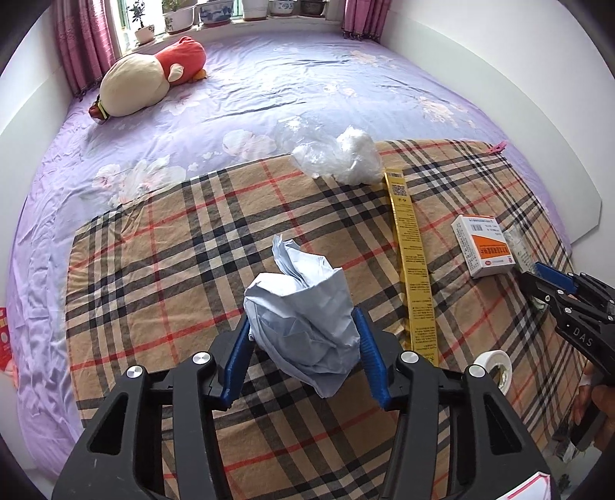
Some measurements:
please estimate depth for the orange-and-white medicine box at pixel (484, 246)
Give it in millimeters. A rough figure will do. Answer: 148
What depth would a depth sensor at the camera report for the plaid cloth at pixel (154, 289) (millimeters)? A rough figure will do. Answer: 132
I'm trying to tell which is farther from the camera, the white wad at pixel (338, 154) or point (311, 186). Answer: point (311, 186)
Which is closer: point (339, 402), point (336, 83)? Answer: point (339, 402)
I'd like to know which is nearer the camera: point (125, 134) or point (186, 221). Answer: point (186, 221)
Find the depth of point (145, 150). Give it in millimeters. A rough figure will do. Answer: 523
